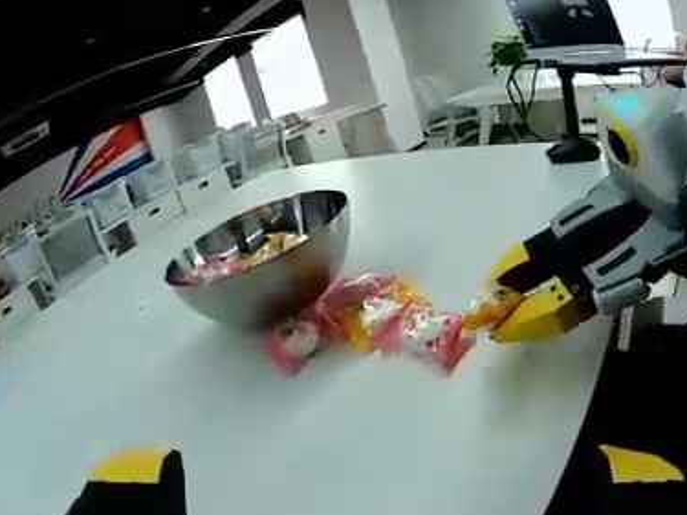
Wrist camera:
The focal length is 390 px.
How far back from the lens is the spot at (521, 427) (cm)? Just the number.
18.6
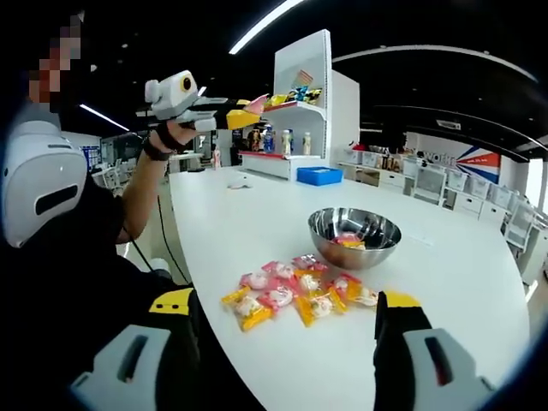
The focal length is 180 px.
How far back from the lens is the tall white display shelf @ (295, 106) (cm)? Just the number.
106.6
